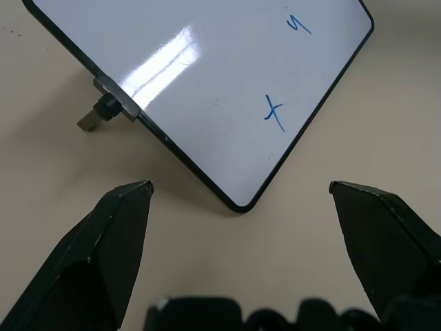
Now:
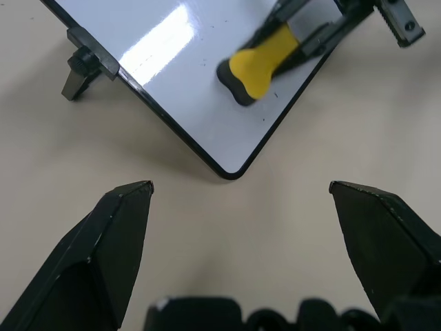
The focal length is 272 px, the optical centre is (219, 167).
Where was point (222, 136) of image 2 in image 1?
[233, 171]
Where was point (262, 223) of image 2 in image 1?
[272, 255]
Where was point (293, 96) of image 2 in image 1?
[299, 129]
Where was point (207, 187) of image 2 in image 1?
[218, 219]
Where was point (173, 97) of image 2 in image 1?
[187, 135]
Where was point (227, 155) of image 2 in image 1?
[237, 188]
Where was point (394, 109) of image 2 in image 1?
[394, 143]
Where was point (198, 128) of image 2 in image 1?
[210, 164]
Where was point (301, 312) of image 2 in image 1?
on the gripper
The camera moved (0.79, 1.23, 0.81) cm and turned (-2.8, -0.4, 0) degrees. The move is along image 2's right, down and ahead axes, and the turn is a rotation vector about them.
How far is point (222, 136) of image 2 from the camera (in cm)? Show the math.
Same point in image 1: (233, 171)
Lens distortion: small
Corrected for the turn = (233, 171) rotated by (2.8, 0.4, 0) degrees = (235, 158)
Shift in y = 158 - 136 = 22 px
Pixels from centre = 158 - 167 = -9 px
Depth = (focal length * move down - pixels from centre * move ahead) / shift = (272 * 1.23 - (-9) * 0.81) / 22 = (334.56 - (-7.29)) / 22 = 341.85 / 22 = 15.5 cm
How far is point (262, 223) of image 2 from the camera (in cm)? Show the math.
Same point in image 1: (272, 255)
Lens distortion: small
Corrected for the turn = (272, 255) rotated by (2.8, 0.4, 0) degrees = (273, 241)
Shift in y = 241 - 223 = 18 px
Pixels from centre = 241 - 167 = 74 px
Depth = (focal length * move down - pixels from centre * move ahead) / shift = (272 * 1.23 - 74 * 0.81) / 18 = (334.56 - 59.94) / 18 = 274.62 / 18 = 15.3 cm
